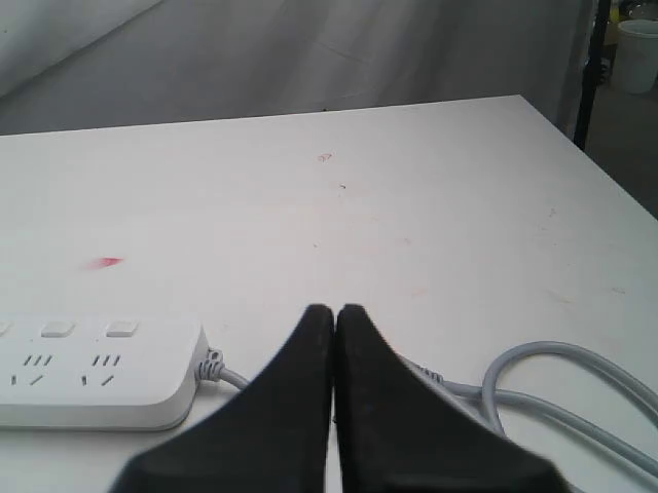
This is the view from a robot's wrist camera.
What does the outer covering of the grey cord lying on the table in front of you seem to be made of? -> It seems to be made of flexible plastic or rubber.
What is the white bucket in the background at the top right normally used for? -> It is normally used for holding or carrying things such as liquids or waste.
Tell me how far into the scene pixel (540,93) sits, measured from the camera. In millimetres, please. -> 987 mm
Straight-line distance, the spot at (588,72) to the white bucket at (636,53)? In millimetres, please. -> 1960 mm
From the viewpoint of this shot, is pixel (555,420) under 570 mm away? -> Yes
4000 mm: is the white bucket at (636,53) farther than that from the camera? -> No
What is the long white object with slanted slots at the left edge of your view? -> A power strip
